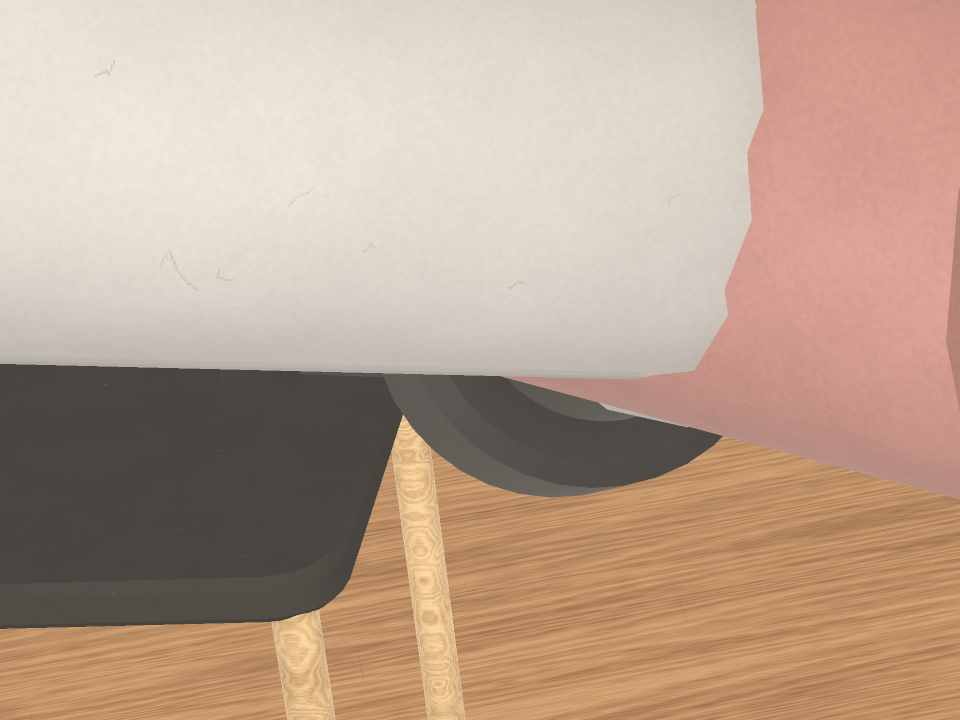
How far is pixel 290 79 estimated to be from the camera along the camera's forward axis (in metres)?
0.277

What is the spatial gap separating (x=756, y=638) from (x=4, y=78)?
2.072m

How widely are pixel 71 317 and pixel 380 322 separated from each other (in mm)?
34

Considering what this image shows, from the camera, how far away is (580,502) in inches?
100.18

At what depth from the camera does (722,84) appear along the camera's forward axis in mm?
299

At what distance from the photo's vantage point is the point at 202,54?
0.897 feet

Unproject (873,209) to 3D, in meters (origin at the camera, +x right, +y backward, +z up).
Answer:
(0.042, -0.291, 0.016)

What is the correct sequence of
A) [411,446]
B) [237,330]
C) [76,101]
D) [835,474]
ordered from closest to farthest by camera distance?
1. [76,101]
2. [237,330]
3. [411,446]
4. [835,474]

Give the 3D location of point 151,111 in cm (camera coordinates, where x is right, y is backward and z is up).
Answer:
(-3.2, -27.1, 2.5)

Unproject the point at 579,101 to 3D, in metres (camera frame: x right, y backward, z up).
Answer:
(0.011, -0.291, 0.027)

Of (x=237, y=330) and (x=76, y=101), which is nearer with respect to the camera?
(x=76, y=101)

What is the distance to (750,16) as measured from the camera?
30.4 cm

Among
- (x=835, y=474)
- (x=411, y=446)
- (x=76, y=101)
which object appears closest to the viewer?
(x=76, y=101)

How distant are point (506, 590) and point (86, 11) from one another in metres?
2.160

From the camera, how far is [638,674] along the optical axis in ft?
7.449

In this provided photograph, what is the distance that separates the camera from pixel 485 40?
288 mm

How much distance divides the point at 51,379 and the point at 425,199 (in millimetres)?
1561

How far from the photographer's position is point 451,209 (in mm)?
287

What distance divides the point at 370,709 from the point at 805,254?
199.4 centimetres

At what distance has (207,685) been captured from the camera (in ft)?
7.632

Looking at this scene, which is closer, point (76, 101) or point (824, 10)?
point (76, 101)
